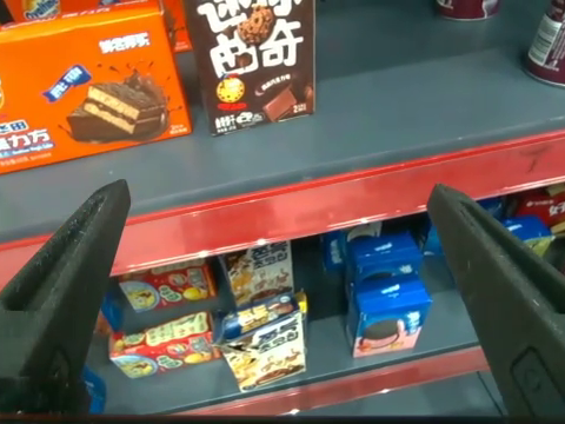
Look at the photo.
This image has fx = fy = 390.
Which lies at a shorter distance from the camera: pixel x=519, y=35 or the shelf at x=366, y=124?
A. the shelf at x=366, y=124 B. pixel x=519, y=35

A

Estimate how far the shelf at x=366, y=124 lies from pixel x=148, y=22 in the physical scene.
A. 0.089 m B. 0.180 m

B

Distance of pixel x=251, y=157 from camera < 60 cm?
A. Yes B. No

A

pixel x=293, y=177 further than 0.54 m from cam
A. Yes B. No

B

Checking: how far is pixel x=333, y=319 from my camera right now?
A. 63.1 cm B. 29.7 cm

A

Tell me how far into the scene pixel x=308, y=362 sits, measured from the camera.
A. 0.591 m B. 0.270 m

A

